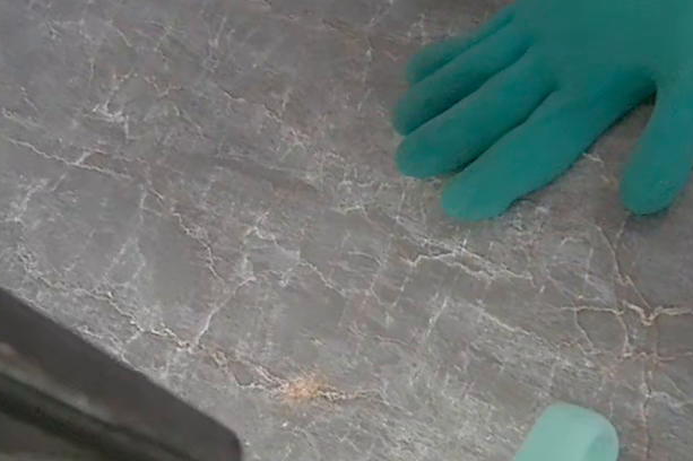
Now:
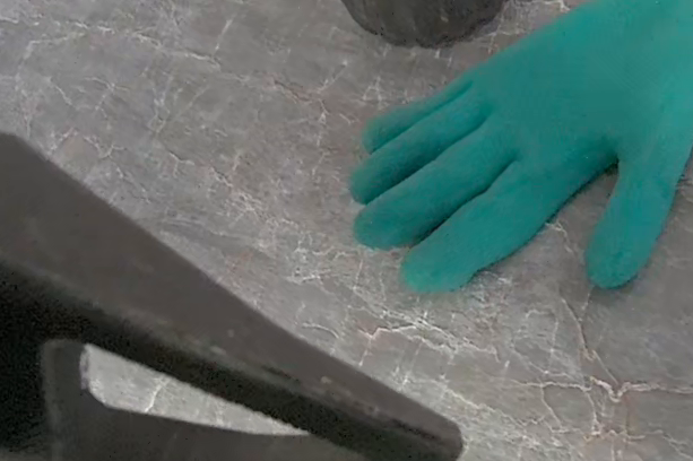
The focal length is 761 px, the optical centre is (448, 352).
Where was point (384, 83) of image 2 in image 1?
[428, 19]
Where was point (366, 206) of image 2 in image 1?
[407, 137]
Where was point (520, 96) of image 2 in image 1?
[561, 28]
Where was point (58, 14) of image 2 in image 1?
out of view
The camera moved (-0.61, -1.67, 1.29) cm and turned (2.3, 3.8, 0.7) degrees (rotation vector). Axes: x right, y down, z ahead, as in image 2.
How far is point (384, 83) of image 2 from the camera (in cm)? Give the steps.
Same point in image 1: (428, 19)
Lens distortion: small, but non-square pixels can throw off triangulation
Depth by eye ≈ 38.0 cm
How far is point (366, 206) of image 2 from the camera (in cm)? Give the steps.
Same point in image 1: (407, 137)
Lens distortion: small, but non-square pixels can throw off triangulation
Depth by eye ≈ 34.4 cm
